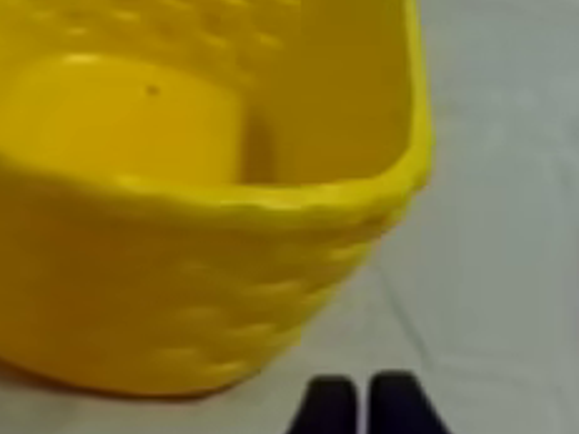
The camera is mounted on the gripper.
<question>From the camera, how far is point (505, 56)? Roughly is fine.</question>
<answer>58cm, roughly.</answer>
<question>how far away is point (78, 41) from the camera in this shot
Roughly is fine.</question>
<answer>It's 46cm away.</answer>
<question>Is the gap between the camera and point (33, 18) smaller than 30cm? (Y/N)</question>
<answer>N</answer>
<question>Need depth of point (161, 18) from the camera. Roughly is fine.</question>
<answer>46cm or so.</answer>
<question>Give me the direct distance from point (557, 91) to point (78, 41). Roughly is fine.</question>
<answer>approx 28cm</answer>
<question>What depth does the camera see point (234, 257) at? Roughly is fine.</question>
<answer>Close to 27cm.</answer>
